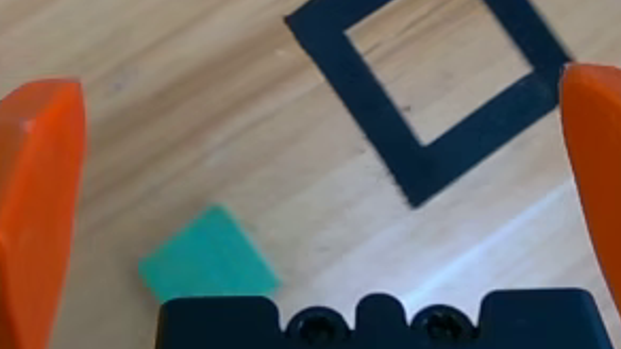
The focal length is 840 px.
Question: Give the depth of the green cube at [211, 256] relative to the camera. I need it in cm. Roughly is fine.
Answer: 32 cm

